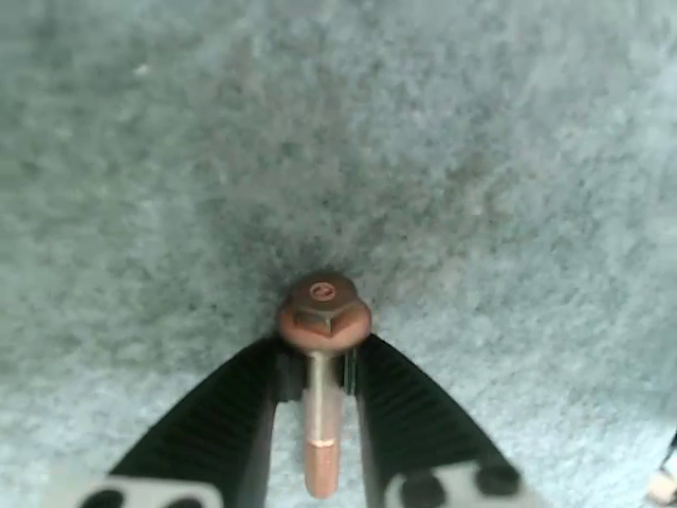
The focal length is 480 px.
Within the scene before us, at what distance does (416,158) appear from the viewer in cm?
10.1

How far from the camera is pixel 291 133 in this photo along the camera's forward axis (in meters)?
0.091

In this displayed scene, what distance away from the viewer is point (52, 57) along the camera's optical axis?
0.241ft

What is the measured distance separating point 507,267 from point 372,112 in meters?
0.058

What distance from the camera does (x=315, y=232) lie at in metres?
0.103

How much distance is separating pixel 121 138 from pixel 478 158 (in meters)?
0.072

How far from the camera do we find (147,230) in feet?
0.302

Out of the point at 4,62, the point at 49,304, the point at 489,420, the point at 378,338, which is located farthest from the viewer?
the point at 489,420

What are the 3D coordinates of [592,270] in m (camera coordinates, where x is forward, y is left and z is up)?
(0.136, -0.072, -0.005)

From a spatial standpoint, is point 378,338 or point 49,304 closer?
point 49,304

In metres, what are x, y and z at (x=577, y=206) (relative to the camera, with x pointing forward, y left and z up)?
(0.122, -0.061, 0.012)

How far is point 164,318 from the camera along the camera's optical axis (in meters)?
0.103

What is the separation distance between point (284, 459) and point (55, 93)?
0.355 feet

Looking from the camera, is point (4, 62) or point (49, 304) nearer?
point (4, 62)

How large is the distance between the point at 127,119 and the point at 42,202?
0.84 inches

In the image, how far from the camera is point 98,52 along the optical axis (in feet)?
0.246

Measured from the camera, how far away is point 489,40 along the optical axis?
0.093 meters

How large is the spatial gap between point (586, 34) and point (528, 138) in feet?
0.075

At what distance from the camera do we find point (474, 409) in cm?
15.3

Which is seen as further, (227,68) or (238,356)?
(238,356)

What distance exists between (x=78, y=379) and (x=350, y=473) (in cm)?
8.7

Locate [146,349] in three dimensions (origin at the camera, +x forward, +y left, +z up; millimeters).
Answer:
(106, 42, -21)

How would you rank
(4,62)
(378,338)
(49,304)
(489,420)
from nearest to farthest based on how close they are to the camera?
1. (4,62)
2. (49,304)
3. (378,338)
4. (489,420)
